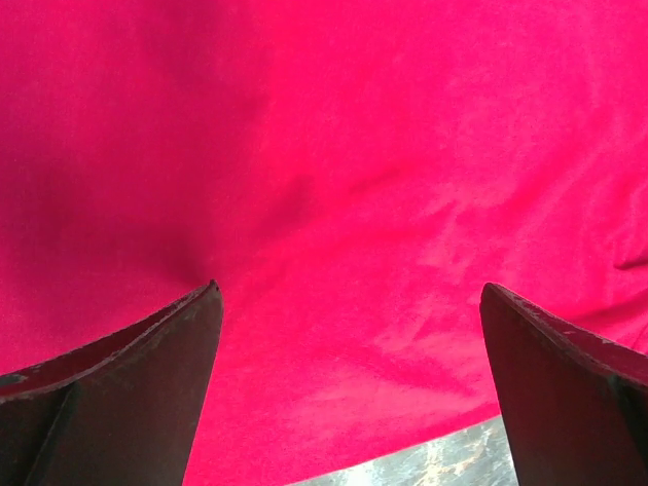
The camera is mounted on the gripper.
The fabric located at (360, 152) has a depth from the camera of 18.1 cm.
The left/right gap between the gripper fingers and the fabric measures 0.4 cm right.
